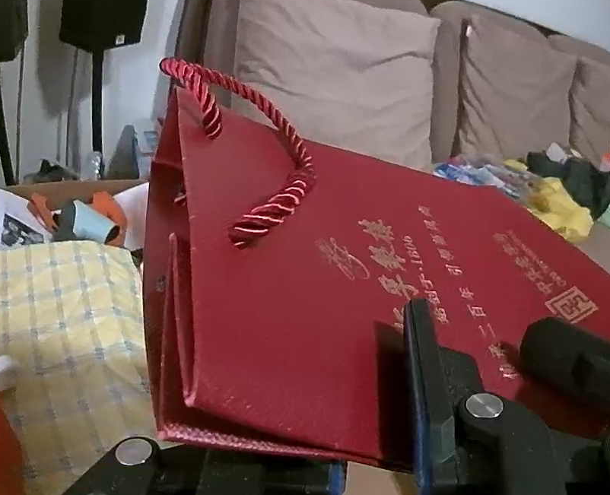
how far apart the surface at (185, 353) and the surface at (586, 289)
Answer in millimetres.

144mm

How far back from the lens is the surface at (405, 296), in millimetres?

139mm

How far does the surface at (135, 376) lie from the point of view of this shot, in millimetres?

359mm

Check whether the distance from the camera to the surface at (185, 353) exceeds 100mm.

no

